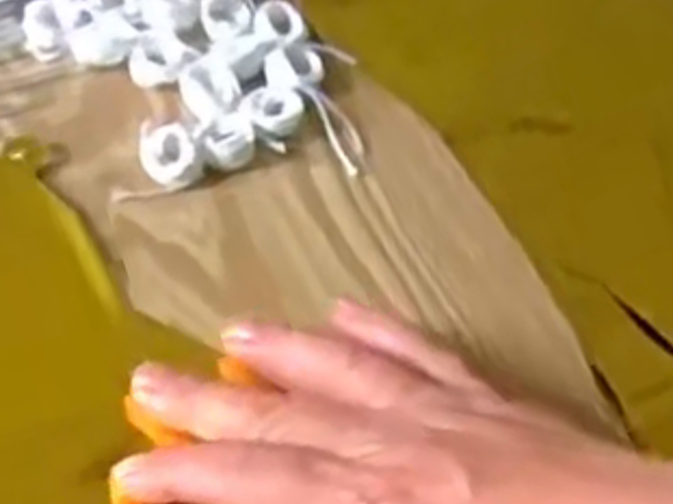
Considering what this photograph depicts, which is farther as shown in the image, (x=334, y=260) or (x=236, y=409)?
(x=334, y=260)

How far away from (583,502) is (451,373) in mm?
66

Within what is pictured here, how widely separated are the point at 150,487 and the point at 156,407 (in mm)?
29

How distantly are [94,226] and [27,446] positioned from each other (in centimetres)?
8.7

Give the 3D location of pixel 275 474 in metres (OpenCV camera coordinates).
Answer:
(-0.016, 0.058, 0.366)

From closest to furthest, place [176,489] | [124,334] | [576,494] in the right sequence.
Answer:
1. [576,494]
2. [176,489]
3. [124,334]

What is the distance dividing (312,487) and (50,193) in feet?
0.517

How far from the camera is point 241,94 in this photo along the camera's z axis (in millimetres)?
501

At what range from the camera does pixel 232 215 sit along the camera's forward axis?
1.550ft

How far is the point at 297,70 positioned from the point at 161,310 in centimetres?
11.9

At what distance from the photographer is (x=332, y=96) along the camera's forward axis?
0.514m

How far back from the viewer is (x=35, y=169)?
1.534 feet

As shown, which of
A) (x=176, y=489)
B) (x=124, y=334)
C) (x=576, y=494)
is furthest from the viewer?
(x=124, y=334)

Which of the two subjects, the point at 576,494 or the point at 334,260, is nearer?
the point at 576,494

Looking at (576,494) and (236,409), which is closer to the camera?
(576,494)

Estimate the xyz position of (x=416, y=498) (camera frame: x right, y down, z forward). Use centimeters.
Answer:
(1.9, 6.1, 34.6)

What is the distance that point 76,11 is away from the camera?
51.4cm

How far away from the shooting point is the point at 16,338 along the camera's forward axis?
423mm

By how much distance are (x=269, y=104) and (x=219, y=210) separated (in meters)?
0.050

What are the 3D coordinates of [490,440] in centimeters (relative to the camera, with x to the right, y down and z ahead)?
(3.7, 4.6, 34.8)

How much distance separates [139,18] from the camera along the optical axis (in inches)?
20.37

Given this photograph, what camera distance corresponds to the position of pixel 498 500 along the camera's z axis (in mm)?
339

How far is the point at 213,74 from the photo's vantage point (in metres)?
0.502
